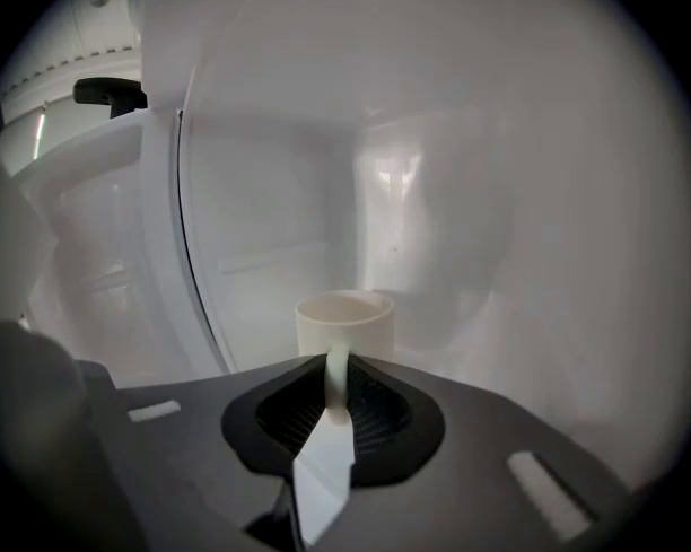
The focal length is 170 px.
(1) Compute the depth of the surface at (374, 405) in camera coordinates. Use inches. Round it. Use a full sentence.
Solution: The distance between the lens and the surface at (374, 405) is 3 in.
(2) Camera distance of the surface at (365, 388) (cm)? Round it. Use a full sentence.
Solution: Measured from the camera, the surface at (365, 388) is 8 cm away.
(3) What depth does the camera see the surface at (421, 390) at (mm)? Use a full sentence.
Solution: The surface at (421, 390) appears at a camera distance of 65 mm.
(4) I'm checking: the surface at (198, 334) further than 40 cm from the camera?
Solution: no
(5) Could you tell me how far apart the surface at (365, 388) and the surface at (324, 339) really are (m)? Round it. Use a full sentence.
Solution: The surface at (324, 339) lies at a distance from the surface at (365, 388) of about 0.04 m.
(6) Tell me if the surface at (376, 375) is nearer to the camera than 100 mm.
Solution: yes
